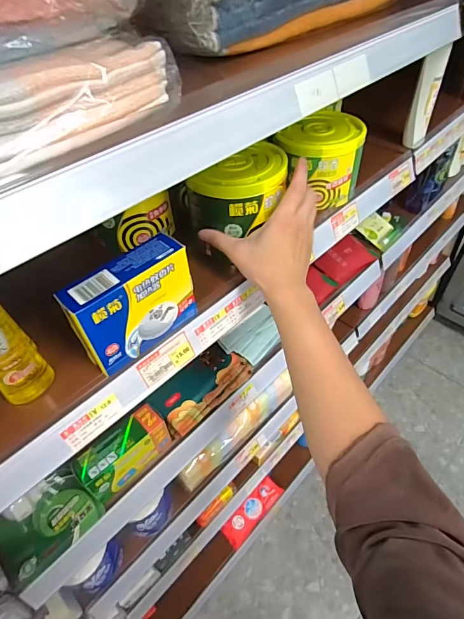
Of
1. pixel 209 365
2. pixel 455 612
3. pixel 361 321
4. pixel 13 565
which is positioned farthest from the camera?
pixel 361 321

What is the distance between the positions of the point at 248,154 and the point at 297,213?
0.114 meters

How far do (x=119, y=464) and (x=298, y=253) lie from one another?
38.4cm

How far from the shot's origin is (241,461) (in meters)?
0.906

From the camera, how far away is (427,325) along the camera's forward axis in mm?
2189

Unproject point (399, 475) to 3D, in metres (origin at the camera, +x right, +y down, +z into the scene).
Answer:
(0.148, 0.146, 0.331)

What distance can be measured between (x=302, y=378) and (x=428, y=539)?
0.177m

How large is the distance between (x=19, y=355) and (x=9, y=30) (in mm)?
262

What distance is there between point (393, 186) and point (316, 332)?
0.419 m

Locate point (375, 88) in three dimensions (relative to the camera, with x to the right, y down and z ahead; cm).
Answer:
(30.8, -47.5, 80.9)

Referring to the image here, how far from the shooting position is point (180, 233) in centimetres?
59.7

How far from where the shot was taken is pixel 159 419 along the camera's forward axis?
0.568 metres

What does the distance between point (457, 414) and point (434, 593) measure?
1.969 m

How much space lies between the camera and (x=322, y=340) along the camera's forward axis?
1.357ft

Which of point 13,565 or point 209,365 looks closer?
point 13,565

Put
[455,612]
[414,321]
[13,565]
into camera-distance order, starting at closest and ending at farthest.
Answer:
[455,612] → [13,565] → [414,321]

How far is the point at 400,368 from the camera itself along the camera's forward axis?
205.9cm

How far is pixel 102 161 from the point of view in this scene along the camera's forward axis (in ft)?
0.898

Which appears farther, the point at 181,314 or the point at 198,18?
the point at 181,314

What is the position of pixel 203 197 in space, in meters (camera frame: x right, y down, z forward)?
(-0.036, -0.140, 0.474)

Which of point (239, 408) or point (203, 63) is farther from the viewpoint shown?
point (239, 408)

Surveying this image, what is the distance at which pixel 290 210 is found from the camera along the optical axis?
1.475 feet

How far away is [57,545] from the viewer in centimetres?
53.0
